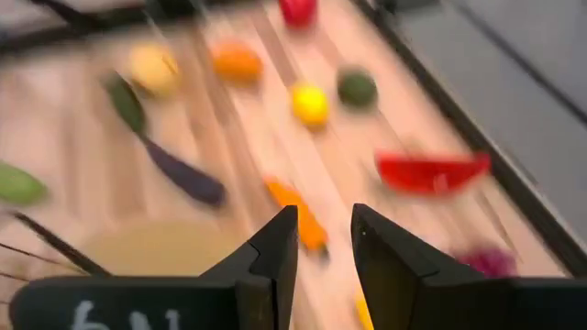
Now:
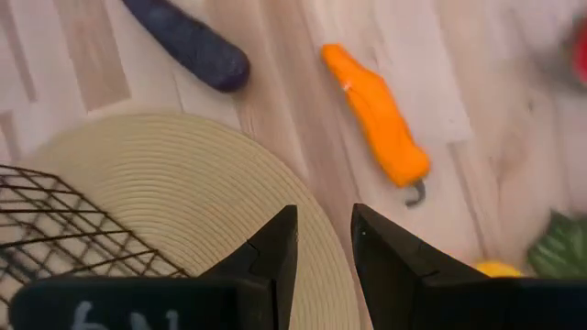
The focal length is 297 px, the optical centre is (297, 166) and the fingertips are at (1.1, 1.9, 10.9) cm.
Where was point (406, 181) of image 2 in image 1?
[315, 247]
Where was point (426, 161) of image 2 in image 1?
[326, 234]
